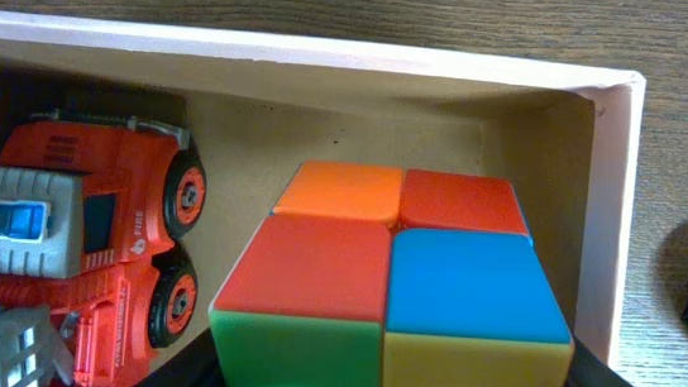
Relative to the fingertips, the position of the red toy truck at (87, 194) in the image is higher.
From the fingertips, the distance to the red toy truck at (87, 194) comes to 0.090 m.
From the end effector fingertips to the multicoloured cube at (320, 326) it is 0.037 m.
